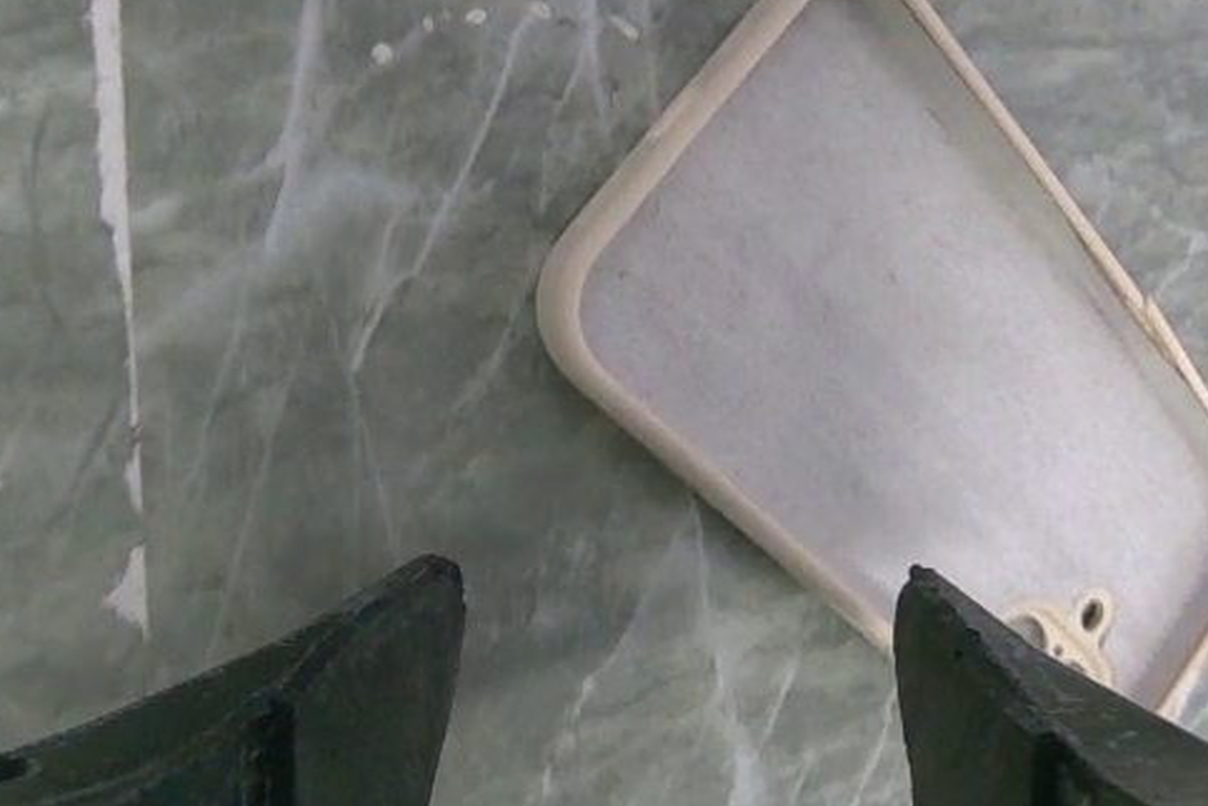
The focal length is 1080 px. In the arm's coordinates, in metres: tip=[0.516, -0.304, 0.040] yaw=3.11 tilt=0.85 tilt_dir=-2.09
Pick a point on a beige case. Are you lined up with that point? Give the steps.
Beige case: at (844, 309)
Where the gripper would land if lowered straight down: (621, 550)
Offset right in the picture ~ 0.038 m
Offset up in the picture ~ 0.036 m
Picture right, in the arm's axes = (cos(yaw), sin(yaw)) = (cos(3.11), sin(3.11)) = (-1.000, 0.032)
Picture up, in the arm's axes = (-sin(yaw), cos(yaw)) = (-0.032, -1.000)
Move = offset right * picture right + offset up * picture up = 0.038 * (-1.000, 0.032) + 0.036 * (-0.032, -1.000) = (-0.039, -0.035) m
Goal = tip + move = (0.516, -0.304) + (-0.039, -0.035) = (0.477, -0.339) m
Length of the move = sqrt((-0.039)**2 + (-0.035)**2) = 0.052 m
Lined up (within 0.02 m)? 0.052 >= 0.02, so no
